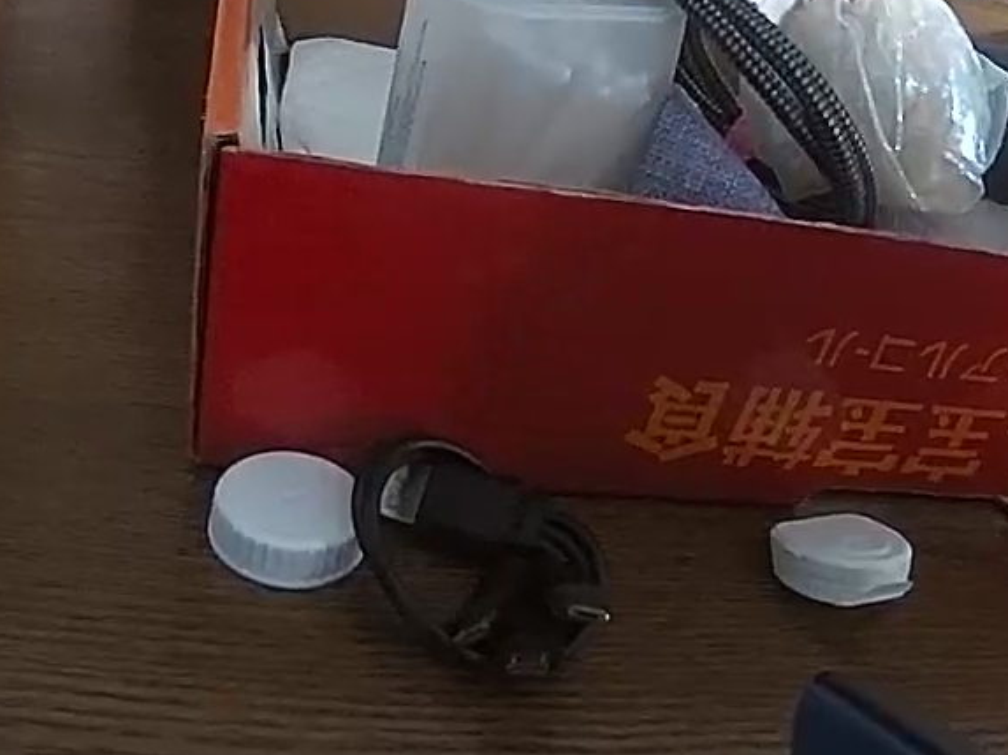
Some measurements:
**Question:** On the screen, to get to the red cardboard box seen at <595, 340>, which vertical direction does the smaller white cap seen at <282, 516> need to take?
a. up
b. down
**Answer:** a.

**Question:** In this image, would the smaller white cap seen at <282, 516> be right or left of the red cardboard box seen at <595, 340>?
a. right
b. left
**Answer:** b.

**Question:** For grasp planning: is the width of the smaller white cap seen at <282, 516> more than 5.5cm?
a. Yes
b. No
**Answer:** b.

